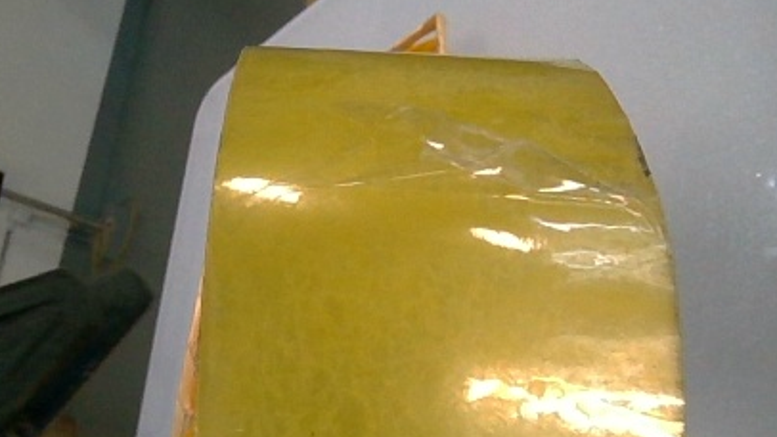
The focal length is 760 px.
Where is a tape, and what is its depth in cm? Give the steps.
Position in the image: (441, 393)
Edge pixels: (192, 391), (682, 391)
Apparent size = 682 − 192 = 490 px
Actual size ≈ 4.6 cm
Depth = focal length × actual size / apparent size = 760 × 4.6 / 490 = 7.1 cm
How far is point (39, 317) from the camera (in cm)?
14.8
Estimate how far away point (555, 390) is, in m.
0.072
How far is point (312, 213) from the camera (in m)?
0.077
